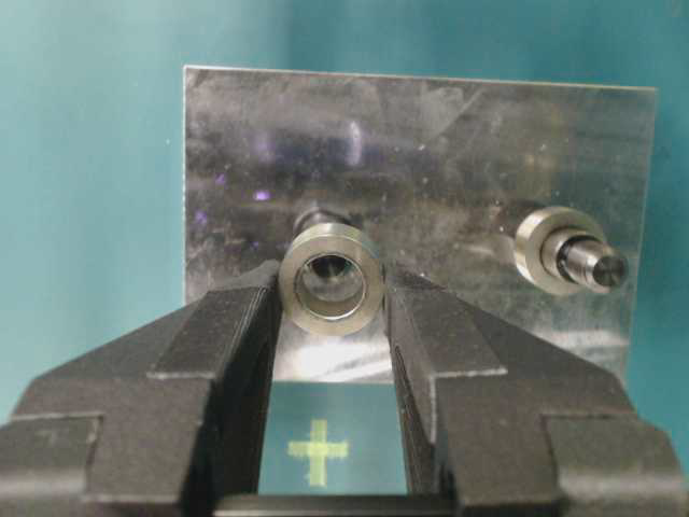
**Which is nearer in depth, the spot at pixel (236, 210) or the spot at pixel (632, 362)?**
the spot at pixel (236, 210)

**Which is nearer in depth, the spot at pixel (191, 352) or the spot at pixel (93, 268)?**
the spot at pixel (191, 352)

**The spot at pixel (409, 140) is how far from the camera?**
about 22 centimetres

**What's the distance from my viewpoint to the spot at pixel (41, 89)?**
about 24 centimetres

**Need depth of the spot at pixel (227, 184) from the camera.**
about 22 centimetres

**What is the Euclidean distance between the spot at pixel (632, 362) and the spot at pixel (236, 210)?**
about 16 centimetres

